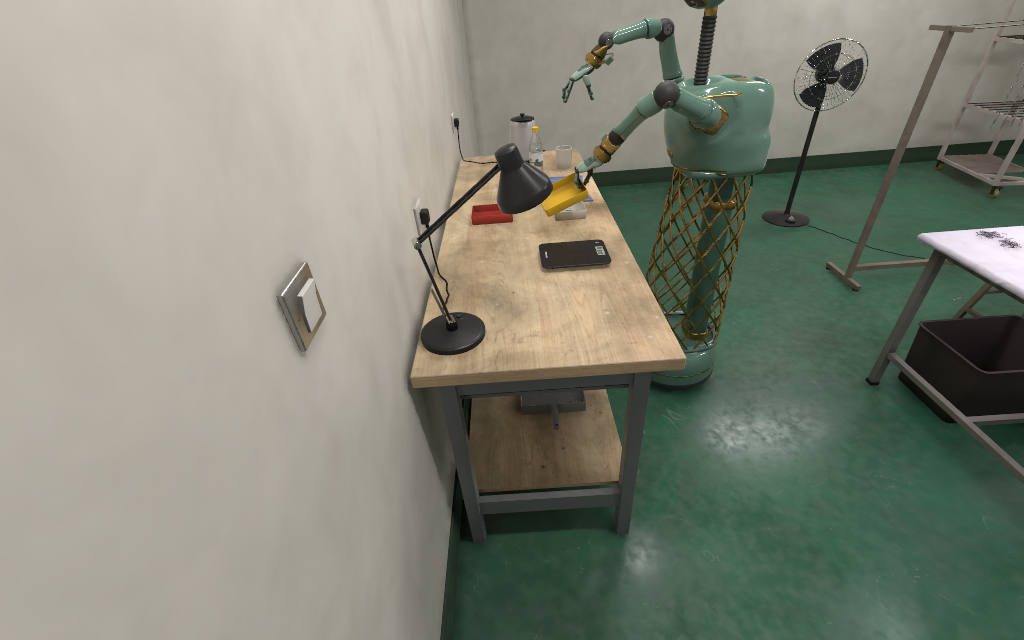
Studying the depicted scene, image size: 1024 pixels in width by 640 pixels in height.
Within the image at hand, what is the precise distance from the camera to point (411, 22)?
4.790 ft

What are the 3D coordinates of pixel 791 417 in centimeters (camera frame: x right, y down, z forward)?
(119.8, 41.8, 194.2)

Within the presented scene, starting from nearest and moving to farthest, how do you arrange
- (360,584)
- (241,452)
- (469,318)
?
(241,452) → (360,584) → (469,318)

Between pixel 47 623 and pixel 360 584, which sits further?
pixel 360 584

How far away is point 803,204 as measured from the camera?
370.8 centimetres

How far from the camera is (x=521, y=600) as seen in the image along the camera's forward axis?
56.29 inches

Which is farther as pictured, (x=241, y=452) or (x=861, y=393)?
(x=861, y=393)

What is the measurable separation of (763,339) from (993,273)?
977 mm

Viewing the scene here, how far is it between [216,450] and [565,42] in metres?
4.10

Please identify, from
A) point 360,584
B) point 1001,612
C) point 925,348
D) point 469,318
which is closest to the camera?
point 360,584

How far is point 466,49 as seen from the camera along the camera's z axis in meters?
3.63

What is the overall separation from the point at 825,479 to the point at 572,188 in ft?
4.71

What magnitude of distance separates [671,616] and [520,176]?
1345 mm

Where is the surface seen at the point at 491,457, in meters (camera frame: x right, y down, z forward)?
(-0.072, 0.481, 1.585)

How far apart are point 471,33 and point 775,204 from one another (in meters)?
2.84

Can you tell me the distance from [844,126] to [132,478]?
17.573ft

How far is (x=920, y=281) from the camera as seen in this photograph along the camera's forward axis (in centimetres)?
176.3

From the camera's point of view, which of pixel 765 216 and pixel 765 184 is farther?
pixel 765 184

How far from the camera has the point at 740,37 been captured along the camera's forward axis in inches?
145.33

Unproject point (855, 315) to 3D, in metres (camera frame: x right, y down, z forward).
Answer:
(1.880, -0.025, 2.479)

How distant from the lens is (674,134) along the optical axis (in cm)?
156.8

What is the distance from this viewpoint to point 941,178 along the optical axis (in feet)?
12.94

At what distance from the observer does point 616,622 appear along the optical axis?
1.36 metres
